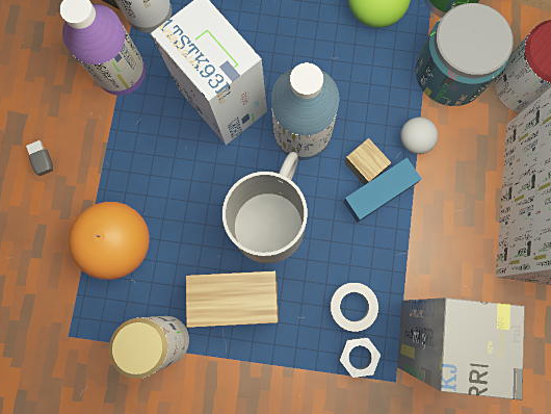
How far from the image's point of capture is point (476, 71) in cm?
64.5

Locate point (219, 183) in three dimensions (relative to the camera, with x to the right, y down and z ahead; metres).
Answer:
(-0.065, -0.027, 0.738)

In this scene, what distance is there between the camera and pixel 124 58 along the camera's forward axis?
0.679m

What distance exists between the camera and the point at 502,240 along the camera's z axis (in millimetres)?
704

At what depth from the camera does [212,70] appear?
58.6 cm

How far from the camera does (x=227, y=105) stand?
0.630 meters

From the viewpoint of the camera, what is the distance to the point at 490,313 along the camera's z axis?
0.508m

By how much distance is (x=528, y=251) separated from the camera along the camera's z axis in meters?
0.620

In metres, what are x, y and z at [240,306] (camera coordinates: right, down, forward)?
(-0.036, 0.102, 0.654)

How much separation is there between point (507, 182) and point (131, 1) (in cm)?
46.9

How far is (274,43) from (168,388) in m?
0.419

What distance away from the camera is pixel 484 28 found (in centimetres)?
65.2
